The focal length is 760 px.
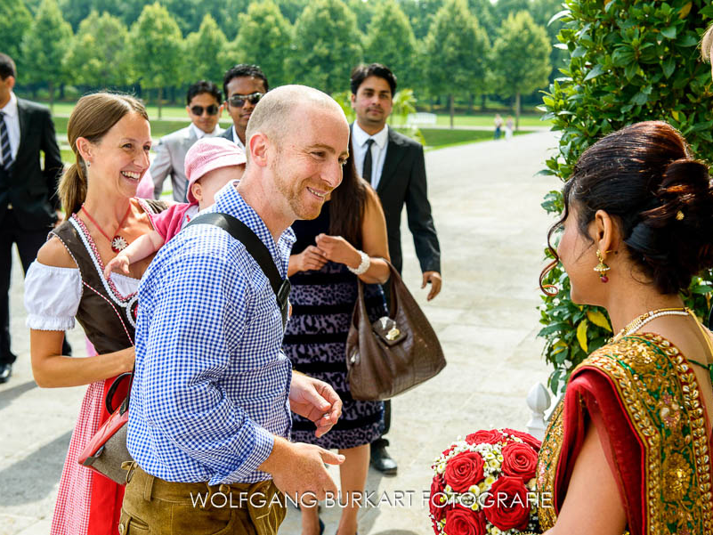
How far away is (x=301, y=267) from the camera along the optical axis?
380 centimetres

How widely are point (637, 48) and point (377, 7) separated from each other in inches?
2492

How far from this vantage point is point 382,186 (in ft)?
16.9

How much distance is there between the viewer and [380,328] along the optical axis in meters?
3.89

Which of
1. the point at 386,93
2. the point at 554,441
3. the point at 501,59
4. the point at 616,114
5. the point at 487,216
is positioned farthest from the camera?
the point at 501,59

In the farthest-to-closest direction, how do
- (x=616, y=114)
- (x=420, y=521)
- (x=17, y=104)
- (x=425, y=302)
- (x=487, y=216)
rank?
1. (x=487, y=216)
2. (x=425, y=302)
3. (x=17, y=104)
4. (x=420, y=521)
5. (x=616, y=114)

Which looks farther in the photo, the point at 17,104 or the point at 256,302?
the point at 17,104

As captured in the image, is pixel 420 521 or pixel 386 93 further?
pixel 386 93

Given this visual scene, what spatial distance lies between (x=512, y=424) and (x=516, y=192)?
12.4 metres

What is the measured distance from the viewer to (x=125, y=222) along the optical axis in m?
3.04

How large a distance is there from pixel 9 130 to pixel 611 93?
543 cm

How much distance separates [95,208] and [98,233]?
118mm

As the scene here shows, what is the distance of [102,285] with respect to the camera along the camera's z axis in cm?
277

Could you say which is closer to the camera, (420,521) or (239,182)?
(239,182)

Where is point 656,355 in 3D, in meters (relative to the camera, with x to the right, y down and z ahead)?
(0.69, 0.20, 1.72)

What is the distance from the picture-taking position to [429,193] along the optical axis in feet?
55.7

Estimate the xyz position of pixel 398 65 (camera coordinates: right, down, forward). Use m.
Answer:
(3.14, -15.15, 56.80)

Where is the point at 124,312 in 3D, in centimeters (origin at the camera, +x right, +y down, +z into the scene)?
(-85, 16, 278)

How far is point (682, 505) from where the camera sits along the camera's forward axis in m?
1.73

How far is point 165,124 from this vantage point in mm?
45937

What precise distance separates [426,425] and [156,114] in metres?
60.3

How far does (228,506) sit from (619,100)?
2.49 meters

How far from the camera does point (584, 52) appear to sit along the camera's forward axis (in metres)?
3.52
